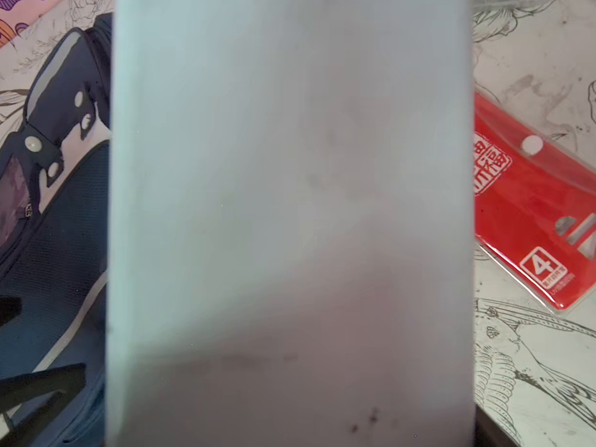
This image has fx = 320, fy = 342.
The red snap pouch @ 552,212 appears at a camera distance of 217 mm.
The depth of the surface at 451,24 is 66 mm.
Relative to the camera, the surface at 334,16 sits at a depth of 62 mm.
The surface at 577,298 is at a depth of 205 mm.
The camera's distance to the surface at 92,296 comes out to 242 mm.
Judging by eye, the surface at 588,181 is 211 mm from the camera.
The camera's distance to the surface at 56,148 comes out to 322 mm.
